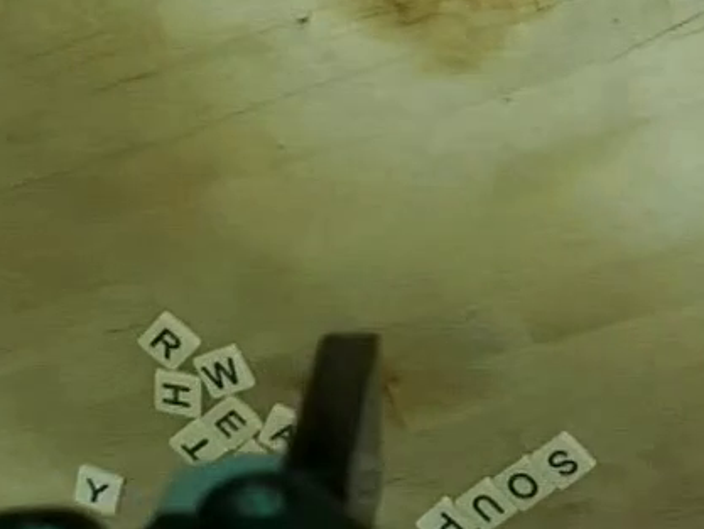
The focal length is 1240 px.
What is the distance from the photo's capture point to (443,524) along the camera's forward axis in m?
0.491

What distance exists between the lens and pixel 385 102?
0.428 meters

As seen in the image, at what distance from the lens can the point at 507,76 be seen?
0.414 metres

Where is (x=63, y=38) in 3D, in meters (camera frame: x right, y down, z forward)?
(-0.101, -0.080, 0.450)

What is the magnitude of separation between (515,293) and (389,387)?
0.214 feet

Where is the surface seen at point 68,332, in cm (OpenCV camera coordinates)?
(-11.0, 2.7, 50.2)

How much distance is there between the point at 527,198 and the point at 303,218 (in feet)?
0.273

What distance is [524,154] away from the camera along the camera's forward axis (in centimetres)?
42.4

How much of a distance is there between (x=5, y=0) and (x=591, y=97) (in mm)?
208

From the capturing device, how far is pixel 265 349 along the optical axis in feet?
1.582

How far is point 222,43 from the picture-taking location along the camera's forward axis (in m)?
0.435

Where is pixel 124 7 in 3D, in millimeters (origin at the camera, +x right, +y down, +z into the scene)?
(-78, -89, 439)

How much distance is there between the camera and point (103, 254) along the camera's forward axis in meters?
0.482

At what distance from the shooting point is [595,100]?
41.0cm

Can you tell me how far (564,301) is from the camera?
1.452 ft

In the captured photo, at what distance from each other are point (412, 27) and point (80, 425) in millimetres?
221
